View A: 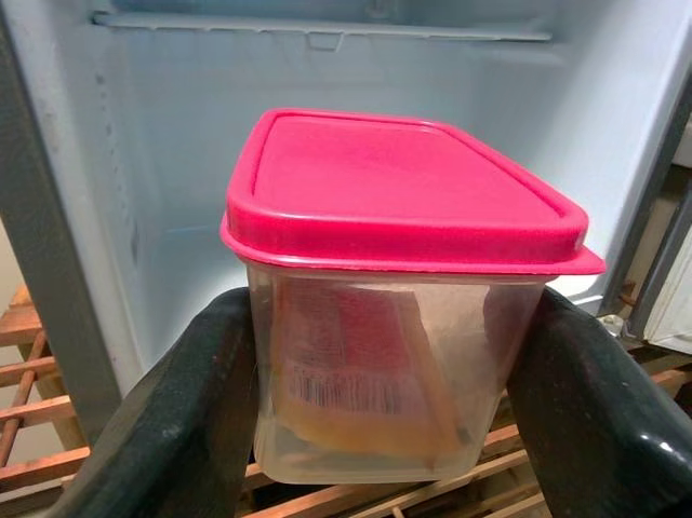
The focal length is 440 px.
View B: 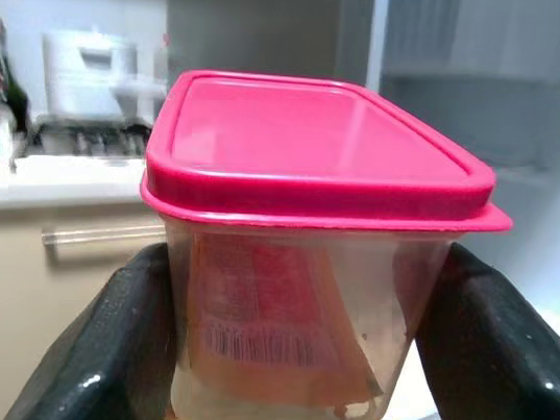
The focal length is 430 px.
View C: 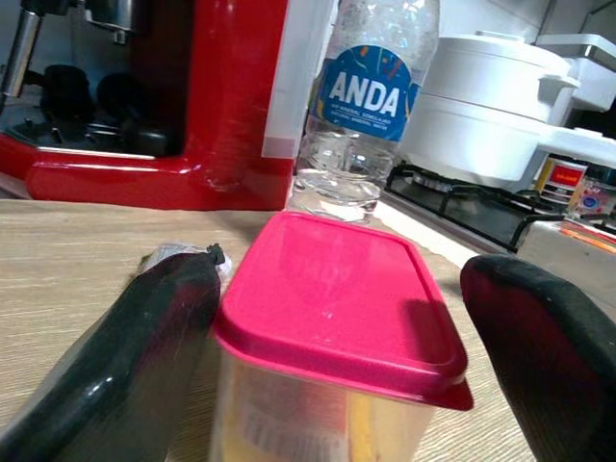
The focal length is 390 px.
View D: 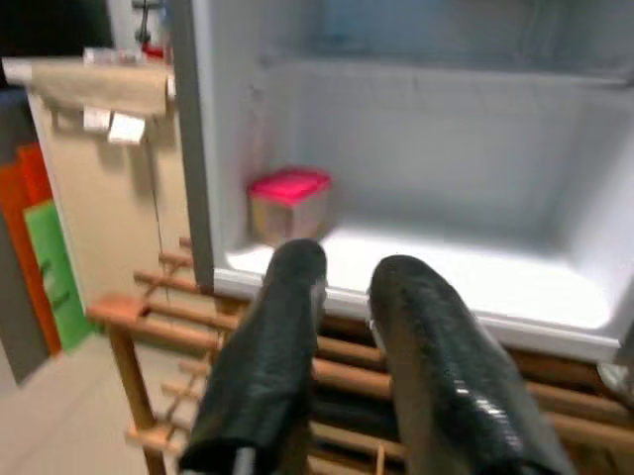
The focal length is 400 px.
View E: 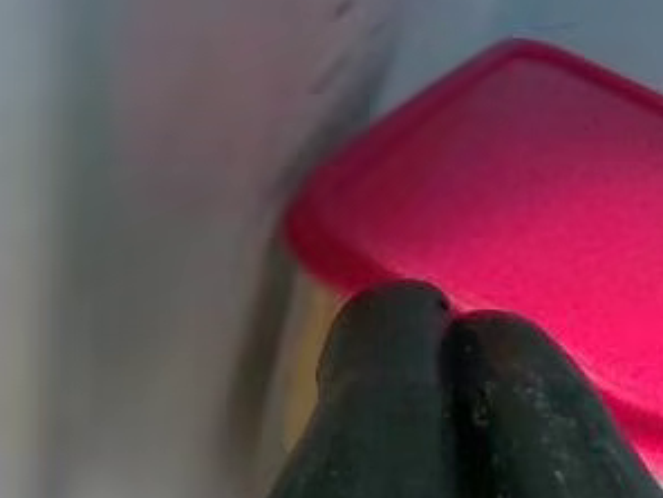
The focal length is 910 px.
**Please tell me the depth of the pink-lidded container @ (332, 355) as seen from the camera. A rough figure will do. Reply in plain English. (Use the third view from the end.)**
The depth of the pink-lidded container @ (332, 355) is 79 mm.

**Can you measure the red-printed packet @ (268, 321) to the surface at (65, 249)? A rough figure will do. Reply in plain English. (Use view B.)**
The straight-line distance between the red-printed packet @ (268, 321) and the surface at (65, 249) is 586 mm.

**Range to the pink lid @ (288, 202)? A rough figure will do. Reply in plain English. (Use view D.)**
From where the picture was taken, the pink lid @ (288, 202) is about 369 mm away.

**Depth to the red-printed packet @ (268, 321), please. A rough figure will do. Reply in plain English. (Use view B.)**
The depth of the red-printed packet @ (268, 321) is 84 mm.

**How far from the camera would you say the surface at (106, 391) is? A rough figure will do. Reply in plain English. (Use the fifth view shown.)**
The distance from the camera to the surface at (106, 391) is 108 mm.

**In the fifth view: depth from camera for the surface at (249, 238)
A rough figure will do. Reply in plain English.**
From the lens, the surface at (249, 238) is about 131 mm away.

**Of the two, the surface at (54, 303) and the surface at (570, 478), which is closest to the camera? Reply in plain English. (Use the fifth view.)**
In the depth comparison of the surface at (54, 303) and the surface at (570, 478), the closer one is the surface at (570, 478).

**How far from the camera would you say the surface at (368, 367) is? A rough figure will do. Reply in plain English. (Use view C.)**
The distance between the lens and the surface at (368, 367) is 79 mm.

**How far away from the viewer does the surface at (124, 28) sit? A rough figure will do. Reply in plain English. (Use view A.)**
The surface at (124, 28) lies at roughly 273 mm from the camera.

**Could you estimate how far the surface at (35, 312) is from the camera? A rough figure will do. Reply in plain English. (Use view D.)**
The depth of the surface at (35, 312) is 1006 mm.

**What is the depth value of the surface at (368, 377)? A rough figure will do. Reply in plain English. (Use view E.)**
The camera is separated from the surface at (368, 377) by 75 mm.

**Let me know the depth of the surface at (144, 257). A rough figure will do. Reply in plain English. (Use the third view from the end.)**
The distance from the camera to the surface at (144, 257) is 211 mm.

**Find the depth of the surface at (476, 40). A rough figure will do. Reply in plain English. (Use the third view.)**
Relative to the camera, the surface at (476, 40) sits at a depth of 424 mm.

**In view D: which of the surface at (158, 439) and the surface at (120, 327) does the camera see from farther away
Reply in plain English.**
Between the surface at (158, 439) and the surface at (120, 327), the more distant from the lens is the surface at (158, 439).

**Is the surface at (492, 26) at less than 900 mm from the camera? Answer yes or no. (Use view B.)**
Yes.

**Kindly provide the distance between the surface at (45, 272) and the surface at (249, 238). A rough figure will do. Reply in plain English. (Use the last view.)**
Taking depth into account, the surface at (45, 272) and the surface at (249, 238) are 45 mm apart.

